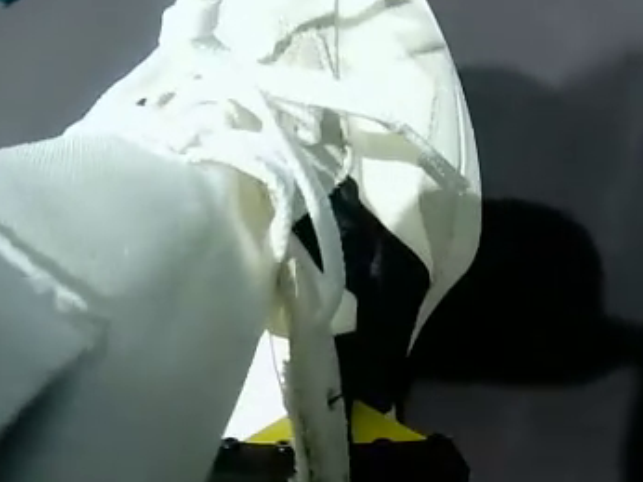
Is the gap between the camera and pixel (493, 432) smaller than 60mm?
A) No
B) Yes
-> A
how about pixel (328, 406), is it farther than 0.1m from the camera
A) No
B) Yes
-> A
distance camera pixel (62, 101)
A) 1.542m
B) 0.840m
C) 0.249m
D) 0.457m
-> C
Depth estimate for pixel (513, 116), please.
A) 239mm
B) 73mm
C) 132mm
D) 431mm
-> C
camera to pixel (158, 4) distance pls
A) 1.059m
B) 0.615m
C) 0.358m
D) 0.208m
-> D
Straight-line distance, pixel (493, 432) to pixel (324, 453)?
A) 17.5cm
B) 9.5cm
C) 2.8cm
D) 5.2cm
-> B
